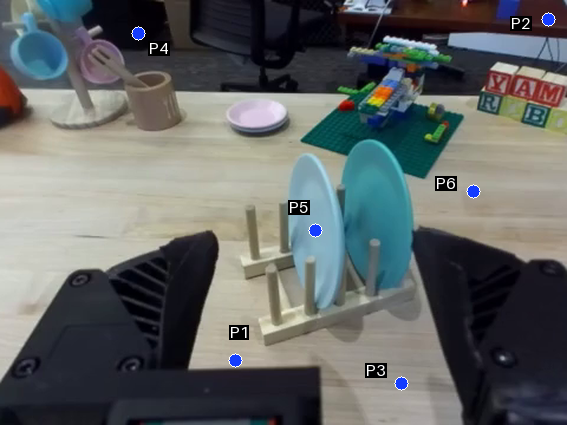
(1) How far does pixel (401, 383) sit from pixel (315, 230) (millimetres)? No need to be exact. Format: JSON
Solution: {"result_mm": 121}
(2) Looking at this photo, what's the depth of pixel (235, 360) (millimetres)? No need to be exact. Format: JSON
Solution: {"result_mm": 318}
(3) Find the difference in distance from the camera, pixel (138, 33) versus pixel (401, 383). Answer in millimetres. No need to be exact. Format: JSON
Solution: {"result_mm": 2797}
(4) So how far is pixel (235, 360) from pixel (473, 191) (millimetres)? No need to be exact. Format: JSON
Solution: {"result_mm": 297}
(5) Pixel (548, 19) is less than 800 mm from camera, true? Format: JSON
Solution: {"result": false}
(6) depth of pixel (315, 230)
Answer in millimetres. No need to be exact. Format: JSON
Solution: {"result_mm": 313}
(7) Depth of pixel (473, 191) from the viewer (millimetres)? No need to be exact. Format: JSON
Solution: {"result_mm": 445}
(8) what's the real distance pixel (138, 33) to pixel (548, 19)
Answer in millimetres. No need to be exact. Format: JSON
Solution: {"result_mm": 2713}
